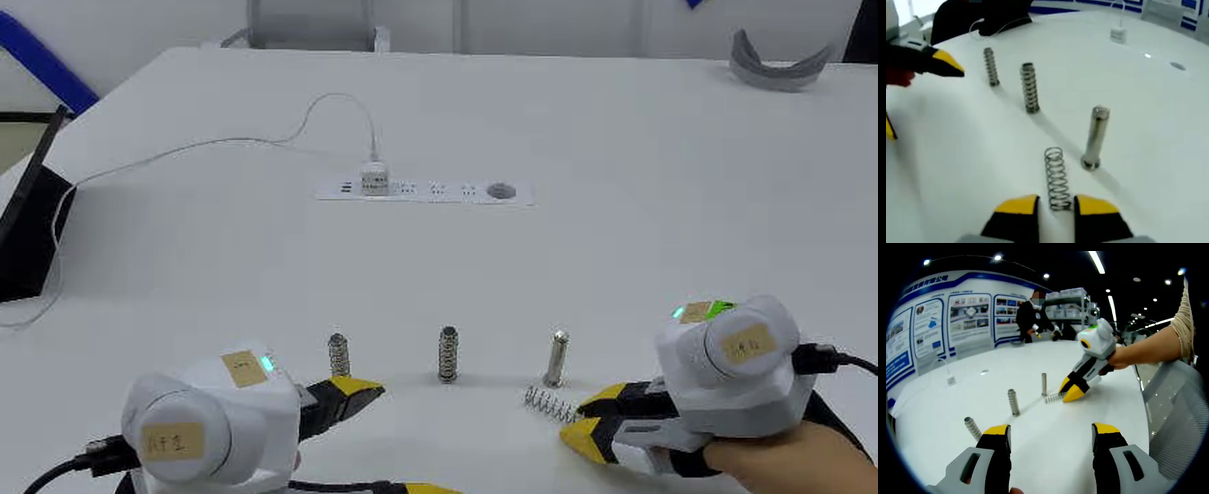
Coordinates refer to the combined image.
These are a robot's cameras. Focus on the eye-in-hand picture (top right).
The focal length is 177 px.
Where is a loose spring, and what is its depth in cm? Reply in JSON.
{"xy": [1056, 177], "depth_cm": 13.2}
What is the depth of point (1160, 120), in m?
0.184
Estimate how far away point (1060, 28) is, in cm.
53.9
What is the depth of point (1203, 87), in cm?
25.2
